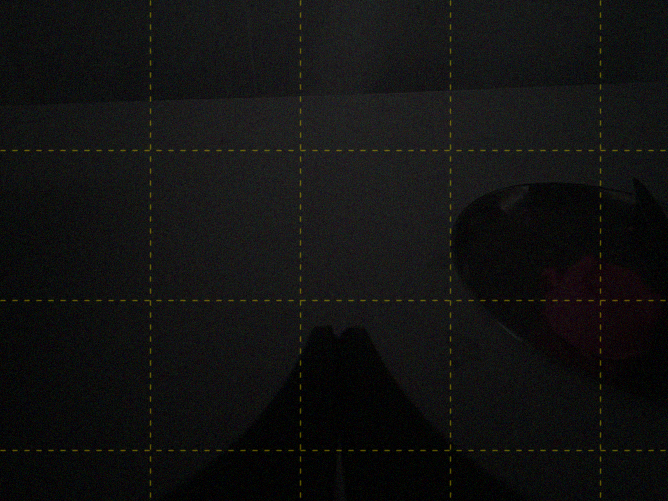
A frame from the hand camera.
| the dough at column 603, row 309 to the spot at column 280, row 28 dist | 54.1 cm |
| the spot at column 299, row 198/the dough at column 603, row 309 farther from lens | the spot at column 299, row 198 |
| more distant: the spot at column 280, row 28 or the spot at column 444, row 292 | the spot at column 280, row 28 |
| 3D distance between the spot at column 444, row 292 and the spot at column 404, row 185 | 16.9 cm |
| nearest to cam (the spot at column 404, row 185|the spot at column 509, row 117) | the spot at column 404, row 185 |
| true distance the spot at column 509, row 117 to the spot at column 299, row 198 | 37.4 cm |
